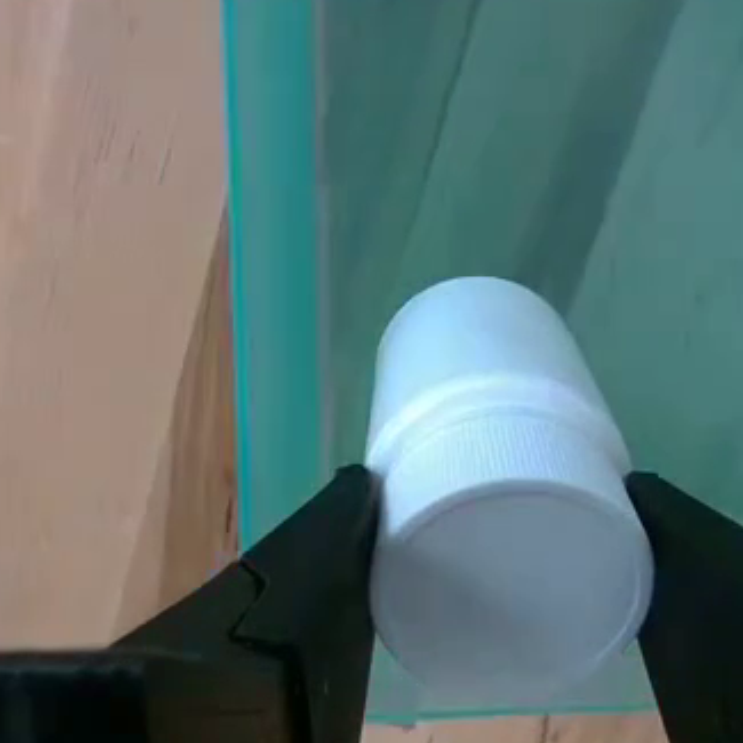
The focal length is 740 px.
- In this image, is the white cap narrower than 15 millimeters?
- no
